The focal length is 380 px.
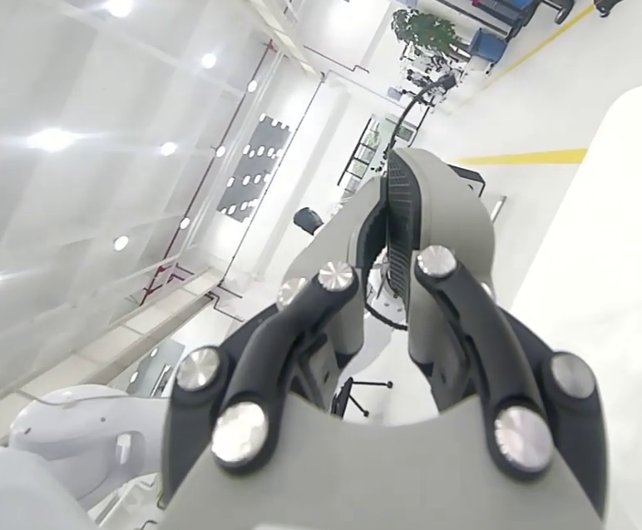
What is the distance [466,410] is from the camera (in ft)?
0.222

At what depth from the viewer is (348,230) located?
0.103m

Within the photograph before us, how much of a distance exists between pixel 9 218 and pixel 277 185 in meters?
3.993

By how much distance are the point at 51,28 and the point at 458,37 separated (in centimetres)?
515.7

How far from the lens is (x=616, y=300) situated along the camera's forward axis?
0.482m

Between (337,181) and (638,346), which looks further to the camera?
(337,181)

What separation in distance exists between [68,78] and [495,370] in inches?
244.74

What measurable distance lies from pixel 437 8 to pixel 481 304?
5691 millimetres

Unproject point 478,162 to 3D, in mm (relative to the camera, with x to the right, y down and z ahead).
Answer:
(1700, -1090, 3647)

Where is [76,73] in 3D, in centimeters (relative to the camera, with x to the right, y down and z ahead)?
(-308.2, -248.2, 486.4)

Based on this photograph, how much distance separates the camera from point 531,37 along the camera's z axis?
336.1cm

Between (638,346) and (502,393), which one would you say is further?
(638,346)

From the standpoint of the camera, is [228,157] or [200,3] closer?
[200,3]

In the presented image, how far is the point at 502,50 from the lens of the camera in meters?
4.165

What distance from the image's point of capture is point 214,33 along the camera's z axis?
6287mm

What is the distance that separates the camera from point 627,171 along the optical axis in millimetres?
526

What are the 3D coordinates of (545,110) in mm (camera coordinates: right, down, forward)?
(1775, -1200, 2486)

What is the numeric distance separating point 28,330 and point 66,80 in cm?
362.6

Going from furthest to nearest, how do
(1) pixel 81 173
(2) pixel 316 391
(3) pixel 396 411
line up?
(1) pixel 81 173 > (3) pixel 396 411 > (2) pixel 316 391

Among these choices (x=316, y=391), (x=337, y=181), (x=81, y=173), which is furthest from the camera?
(x=337, y=181)

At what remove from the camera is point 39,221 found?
5.641 m

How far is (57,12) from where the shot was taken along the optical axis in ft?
14.103

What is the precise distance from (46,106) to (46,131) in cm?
33.2
